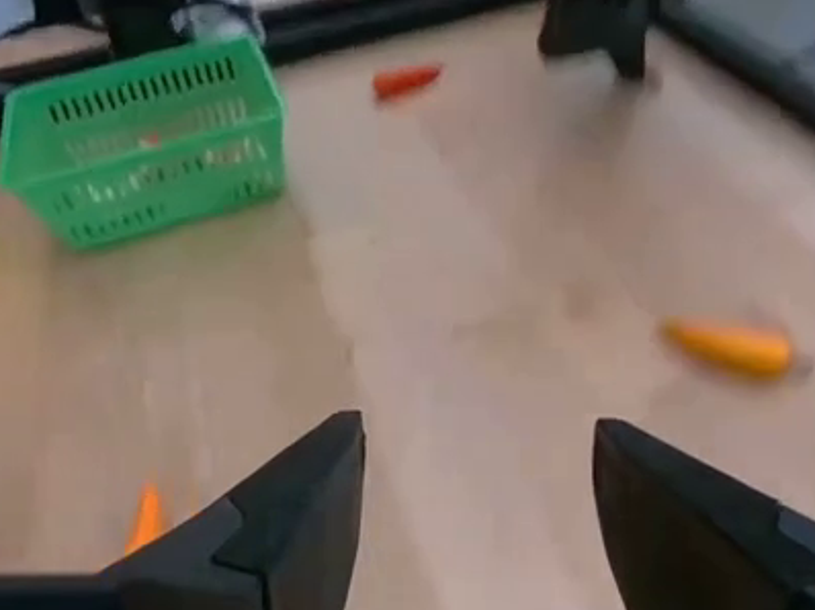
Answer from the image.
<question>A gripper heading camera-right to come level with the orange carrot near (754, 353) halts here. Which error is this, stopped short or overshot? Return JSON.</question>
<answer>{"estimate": "stopped short"}</answer>
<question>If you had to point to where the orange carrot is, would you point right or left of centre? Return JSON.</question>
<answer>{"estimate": "right"}</answer>
